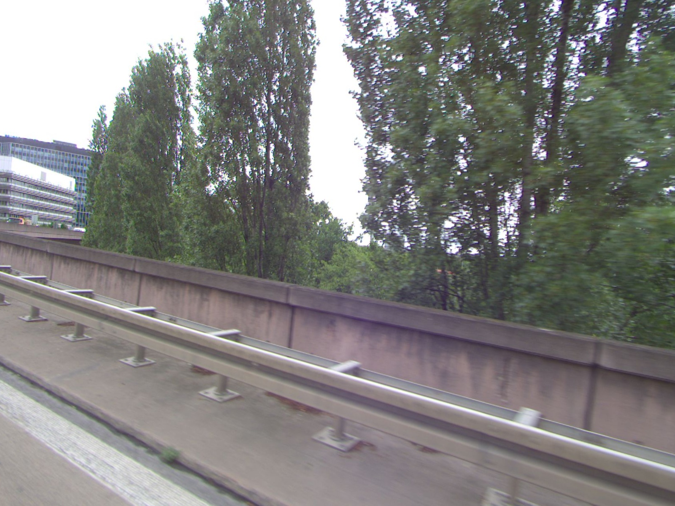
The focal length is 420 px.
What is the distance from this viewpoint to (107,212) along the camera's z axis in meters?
33.1

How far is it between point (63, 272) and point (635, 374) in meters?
8.72

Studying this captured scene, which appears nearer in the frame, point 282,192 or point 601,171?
point 601,171

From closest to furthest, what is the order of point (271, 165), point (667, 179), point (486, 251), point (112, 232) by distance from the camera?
1. point (667, 179)
2. point (486, 251)
3. point (271, 165)
4. point (112, 232)

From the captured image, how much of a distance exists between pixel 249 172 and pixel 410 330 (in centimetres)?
1140

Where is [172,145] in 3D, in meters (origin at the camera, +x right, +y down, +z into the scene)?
(-9.22, -5.77, 23.65)

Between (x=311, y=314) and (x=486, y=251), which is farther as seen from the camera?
(x=486, y=251)

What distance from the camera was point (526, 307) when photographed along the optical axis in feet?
14.1

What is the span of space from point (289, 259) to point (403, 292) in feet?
29.2

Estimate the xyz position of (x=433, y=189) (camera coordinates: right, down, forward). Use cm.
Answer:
(113, -72, 489)

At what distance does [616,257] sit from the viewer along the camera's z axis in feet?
11.4

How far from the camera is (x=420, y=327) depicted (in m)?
3.87

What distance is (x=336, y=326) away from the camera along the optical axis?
4457 mm

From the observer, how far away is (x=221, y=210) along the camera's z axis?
49.6 feet

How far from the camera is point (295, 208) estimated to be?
14.9m

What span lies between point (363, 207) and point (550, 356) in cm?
456

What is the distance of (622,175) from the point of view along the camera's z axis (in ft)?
12.0

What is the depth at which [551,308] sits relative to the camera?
4218 millimetres

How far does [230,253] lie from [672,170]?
12.7m

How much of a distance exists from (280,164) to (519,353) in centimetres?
1128

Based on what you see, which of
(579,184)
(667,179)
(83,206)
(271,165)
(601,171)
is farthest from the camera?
(83,206)

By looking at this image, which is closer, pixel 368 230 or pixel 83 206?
pixel 368 230

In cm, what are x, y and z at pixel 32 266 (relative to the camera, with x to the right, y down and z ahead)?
(-623, 26, 865)
